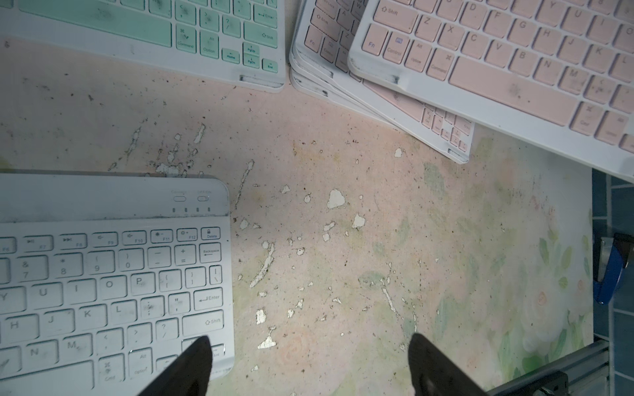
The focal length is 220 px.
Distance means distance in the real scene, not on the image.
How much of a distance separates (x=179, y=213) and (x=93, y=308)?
7.9 centimetres

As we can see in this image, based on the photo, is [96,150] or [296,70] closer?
[96,150]

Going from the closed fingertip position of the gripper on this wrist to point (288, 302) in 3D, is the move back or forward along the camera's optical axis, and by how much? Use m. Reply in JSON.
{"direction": "forward", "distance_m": 0.109}

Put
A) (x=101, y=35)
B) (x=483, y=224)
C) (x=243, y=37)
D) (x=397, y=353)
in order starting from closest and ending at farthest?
(x=101, y=35)
(x=243, y=37)
(x=397, y=353)
(x=483, y=224)

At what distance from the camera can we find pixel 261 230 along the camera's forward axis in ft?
0.644

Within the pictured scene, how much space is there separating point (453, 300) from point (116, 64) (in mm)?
407

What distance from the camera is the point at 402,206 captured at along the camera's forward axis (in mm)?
257

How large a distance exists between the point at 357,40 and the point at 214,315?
0.777ft

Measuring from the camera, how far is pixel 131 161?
0.161 m

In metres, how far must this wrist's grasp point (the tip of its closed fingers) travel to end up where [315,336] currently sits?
0.136

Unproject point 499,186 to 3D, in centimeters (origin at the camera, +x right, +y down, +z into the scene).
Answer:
(27.9, -2.7, 33.0)

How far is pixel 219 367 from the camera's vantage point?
18.0 centimetres

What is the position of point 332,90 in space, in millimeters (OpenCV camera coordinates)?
(19, -104, 214)

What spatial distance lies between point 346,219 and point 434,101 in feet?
0.399

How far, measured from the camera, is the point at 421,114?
0.240 m

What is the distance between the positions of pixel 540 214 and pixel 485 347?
233 mm

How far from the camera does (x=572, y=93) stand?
15.9 cm

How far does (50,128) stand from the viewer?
0.145m

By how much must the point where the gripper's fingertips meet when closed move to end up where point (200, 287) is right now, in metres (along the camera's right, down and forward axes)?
(-0.089, 0.010, 0.081)

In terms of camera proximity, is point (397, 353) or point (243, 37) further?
point (397, 353)

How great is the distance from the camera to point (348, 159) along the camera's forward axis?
0.758ft

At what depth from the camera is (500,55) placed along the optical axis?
165 mm

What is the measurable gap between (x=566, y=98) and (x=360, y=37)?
15.5 cm

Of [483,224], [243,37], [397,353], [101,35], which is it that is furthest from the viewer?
[483,224]

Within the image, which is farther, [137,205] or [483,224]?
[483,224]

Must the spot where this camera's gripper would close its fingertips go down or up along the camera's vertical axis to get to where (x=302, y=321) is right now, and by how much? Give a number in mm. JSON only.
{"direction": "down", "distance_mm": 52}

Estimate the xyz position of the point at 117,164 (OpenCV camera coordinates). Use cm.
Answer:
(-13.9, -2.8, 15.8)
